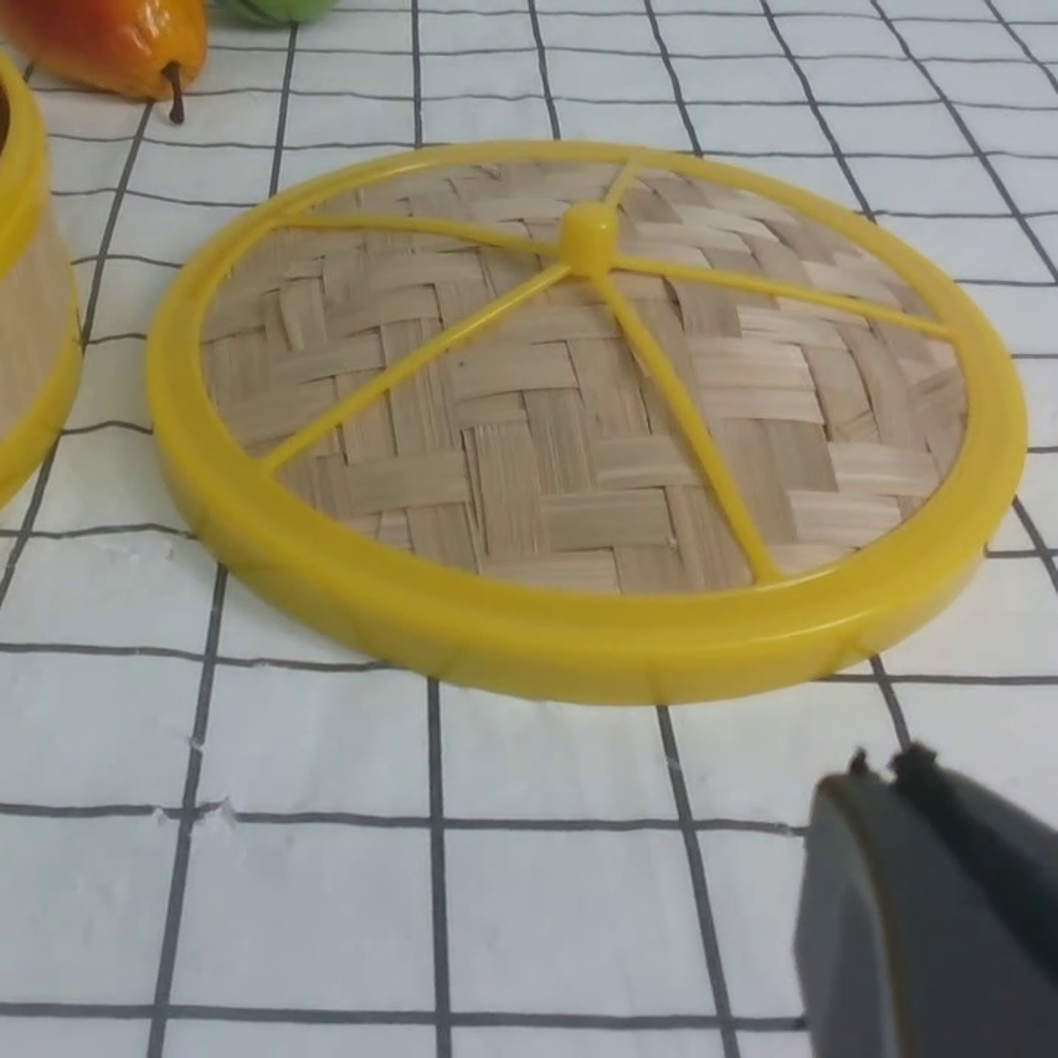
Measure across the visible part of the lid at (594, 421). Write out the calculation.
Real size ≈ 20.9 cm
Edges: (154, 412), (1021, 431)
Apparent size = sqrt((1021 - 154)^2 + (431 - 412)^2) = 867 px
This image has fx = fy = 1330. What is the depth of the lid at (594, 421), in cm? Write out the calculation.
Distance = focal length * real size / apparent size = 1330 * 20.9 / 867 = 32.1 cm
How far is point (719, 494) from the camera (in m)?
0.295
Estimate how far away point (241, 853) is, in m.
0.258
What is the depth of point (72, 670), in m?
0.293
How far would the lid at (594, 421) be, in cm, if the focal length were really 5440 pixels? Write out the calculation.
Distance = focal length * real size / apparent size = 5440 * 20.9 / 867 = 131.1 cm
